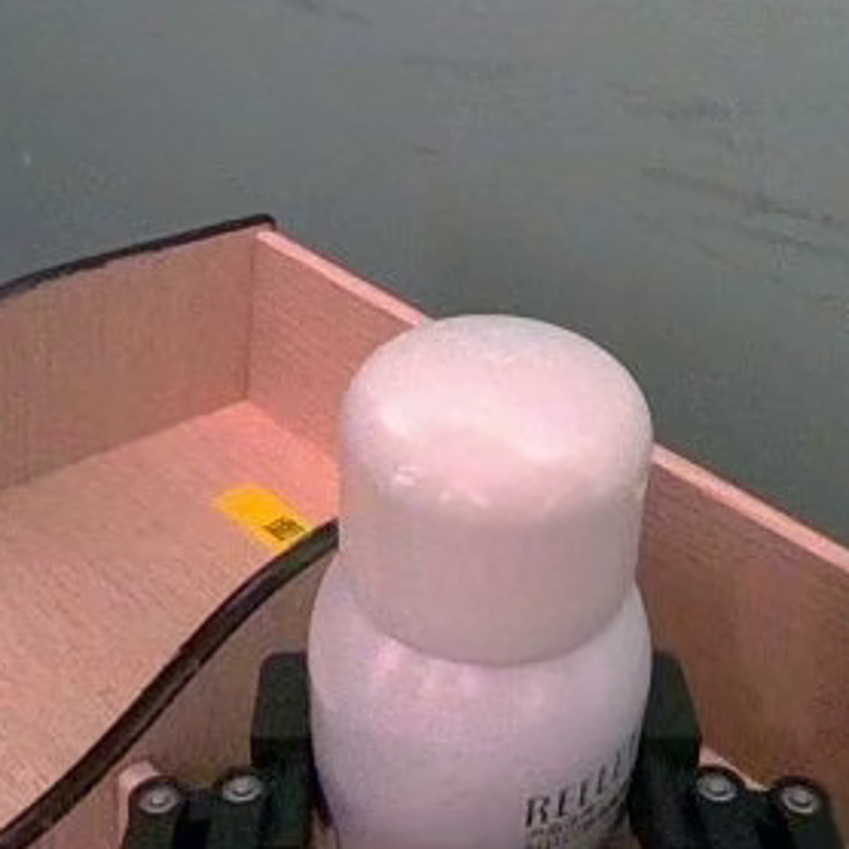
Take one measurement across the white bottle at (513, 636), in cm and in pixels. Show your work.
Actual span ≈ 3.9 cm
Endpoints: (309, 636), (645, 636)
Span in the image = 645 - 309 = 336 px
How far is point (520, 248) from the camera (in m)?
0.366
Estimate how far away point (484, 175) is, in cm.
36.5
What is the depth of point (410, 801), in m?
0.133
